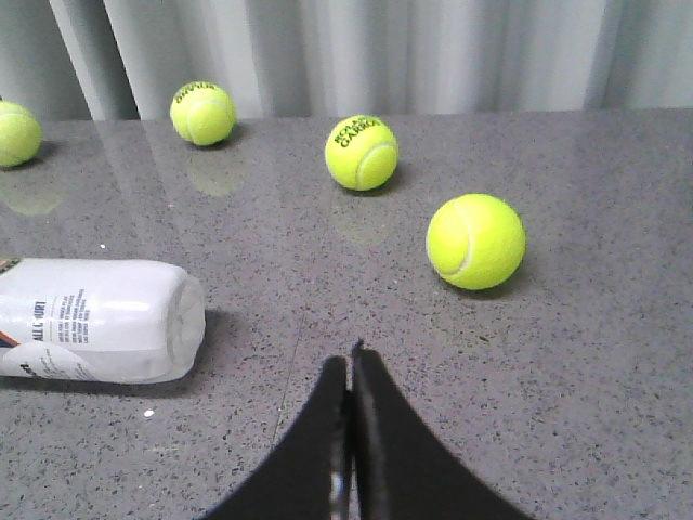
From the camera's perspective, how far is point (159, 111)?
68.9 centimetres

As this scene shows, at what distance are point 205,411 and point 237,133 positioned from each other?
1.286 feet

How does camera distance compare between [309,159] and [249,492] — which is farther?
[309,159]

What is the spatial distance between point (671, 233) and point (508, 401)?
22.3 cm

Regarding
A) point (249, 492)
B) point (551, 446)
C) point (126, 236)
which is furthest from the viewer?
point (126, 236)

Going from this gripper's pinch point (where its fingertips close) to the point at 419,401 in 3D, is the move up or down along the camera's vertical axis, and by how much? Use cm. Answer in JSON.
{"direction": "down", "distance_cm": 5.8}

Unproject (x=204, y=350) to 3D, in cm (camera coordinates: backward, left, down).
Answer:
(-35.6, 9.3, 6.9)

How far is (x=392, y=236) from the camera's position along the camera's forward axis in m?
0.44

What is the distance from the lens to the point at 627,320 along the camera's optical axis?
0.35 m

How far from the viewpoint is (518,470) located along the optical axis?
0.897ft

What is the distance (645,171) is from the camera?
0.50 m

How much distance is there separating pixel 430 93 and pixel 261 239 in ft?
1.03

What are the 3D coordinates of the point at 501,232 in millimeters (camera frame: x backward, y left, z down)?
(-349, -104, -10)

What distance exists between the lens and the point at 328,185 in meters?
0.52

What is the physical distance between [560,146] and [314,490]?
548 millimetres

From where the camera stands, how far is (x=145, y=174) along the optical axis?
1.849ft

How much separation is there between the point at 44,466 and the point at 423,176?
38.2cm

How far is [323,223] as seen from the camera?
1.532 feet

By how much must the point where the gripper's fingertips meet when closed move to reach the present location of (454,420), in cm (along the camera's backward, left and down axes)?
(-18.2, -5.9, 6.5)

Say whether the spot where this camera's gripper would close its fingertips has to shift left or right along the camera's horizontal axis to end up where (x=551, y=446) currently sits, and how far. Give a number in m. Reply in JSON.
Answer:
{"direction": "right", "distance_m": 0.107}

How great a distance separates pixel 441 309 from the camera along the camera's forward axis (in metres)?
0.37

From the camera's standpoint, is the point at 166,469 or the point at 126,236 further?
the point at 126,236

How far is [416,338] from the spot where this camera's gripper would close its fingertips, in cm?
23.9

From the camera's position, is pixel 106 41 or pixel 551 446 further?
pixel 106 41

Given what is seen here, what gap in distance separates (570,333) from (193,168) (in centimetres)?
40.2

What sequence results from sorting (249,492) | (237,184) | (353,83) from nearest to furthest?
(249,492) → (237,184) → (353,83)

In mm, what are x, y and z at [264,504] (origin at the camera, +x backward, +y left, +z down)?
(-64, 9, 31)
